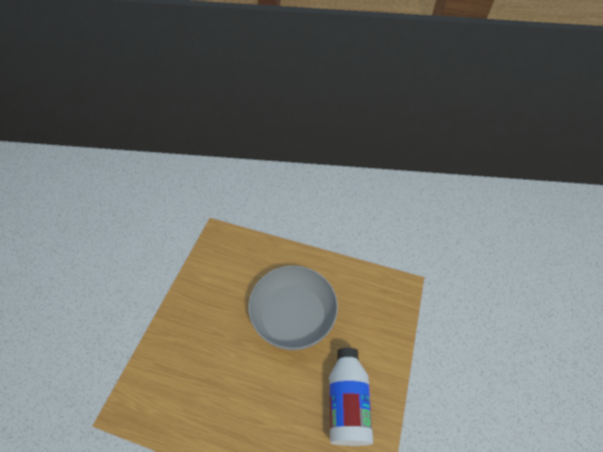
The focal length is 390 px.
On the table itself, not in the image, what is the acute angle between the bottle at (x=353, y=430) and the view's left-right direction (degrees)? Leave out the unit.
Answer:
89
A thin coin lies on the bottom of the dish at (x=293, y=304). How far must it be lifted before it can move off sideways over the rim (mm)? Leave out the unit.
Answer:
34
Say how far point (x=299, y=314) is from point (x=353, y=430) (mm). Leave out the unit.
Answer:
188
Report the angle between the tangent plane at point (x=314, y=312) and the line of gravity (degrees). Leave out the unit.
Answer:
90
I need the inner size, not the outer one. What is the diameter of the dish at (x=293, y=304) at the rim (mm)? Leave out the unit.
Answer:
130
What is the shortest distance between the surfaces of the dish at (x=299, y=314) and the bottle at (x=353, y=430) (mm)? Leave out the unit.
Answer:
25
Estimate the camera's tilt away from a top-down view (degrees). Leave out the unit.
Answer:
35
